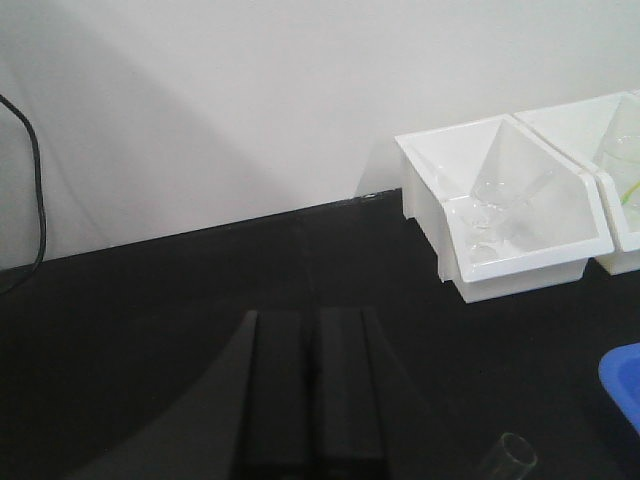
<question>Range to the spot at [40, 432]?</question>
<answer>Around 490 millimeters.</answer>
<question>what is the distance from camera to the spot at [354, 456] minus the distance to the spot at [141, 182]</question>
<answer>Looks like -633 millimeters.</answer>
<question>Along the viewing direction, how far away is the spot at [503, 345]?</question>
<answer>486 millimeters, roughly.</answer>
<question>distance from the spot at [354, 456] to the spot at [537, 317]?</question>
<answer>I get 497 millimeters.</answer>
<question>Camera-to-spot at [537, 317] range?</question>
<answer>Its depth is about 508 millimeters.</answer>
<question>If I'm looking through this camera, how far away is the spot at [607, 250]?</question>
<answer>Approximately 489 millimeters.</answer>
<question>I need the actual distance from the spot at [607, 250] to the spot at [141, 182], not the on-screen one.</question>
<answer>Estimated: 580 millimeters.</answer>
